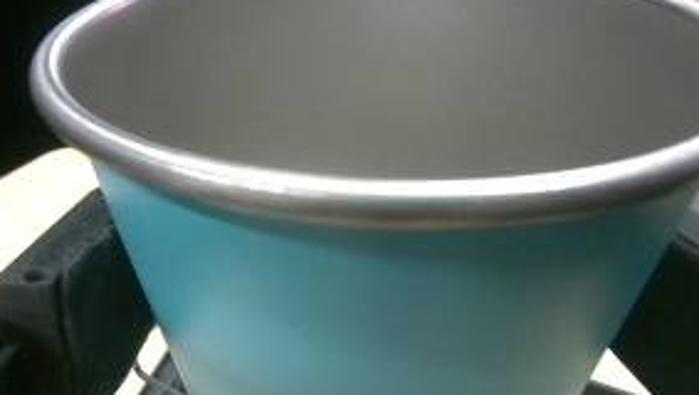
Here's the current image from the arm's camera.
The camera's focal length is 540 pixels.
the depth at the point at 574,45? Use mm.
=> approx. 94 mm
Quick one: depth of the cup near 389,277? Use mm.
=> approx. 46 mm
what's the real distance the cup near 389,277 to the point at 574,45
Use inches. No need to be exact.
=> approx. 3 in
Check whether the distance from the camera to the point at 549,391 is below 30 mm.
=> no
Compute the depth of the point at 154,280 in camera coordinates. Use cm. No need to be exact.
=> approx. 6 cm
